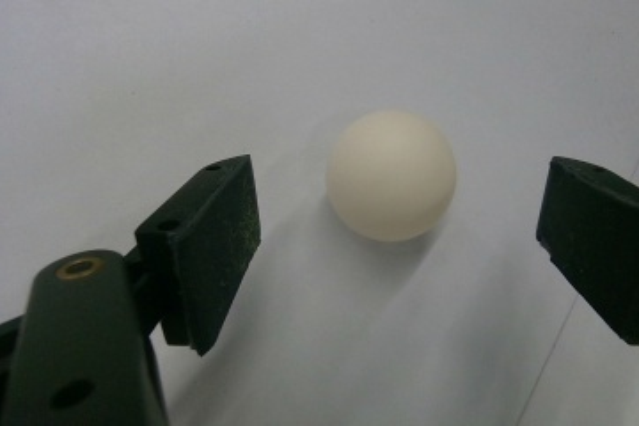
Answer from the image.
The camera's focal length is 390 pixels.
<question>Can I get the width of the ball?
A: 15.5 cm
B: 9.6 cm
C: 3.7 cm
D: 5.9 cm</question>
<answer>C</answer>
